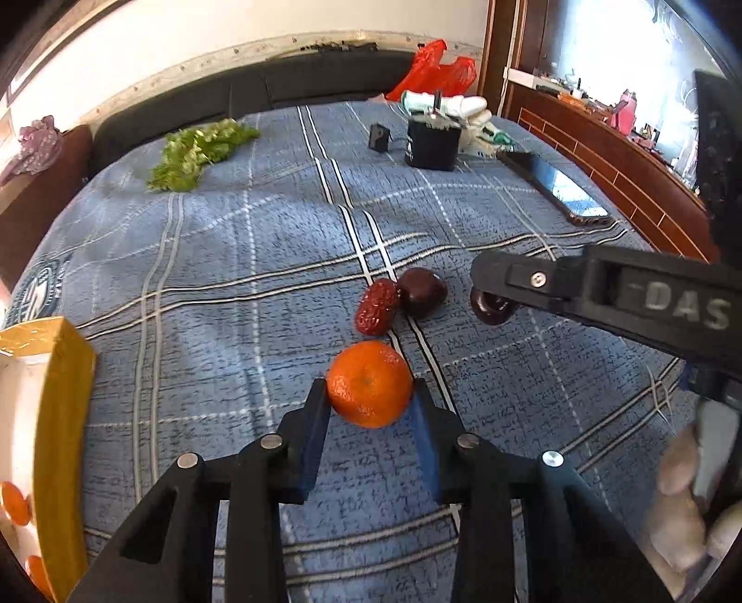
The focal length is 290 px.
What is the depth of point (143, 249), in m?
0.187
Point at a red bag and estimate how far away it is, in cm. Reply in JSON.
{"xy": [429, 76], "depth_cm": 73.3}
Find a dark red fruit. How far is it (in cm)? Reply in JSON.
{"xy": [374, 315], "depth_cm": 14.0}
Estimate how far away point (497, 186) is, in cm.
24.2
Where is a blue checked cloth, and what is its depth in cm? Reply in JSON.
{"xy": [212, 300], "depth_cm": 15.8}
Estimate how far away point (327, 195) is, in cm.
22.4
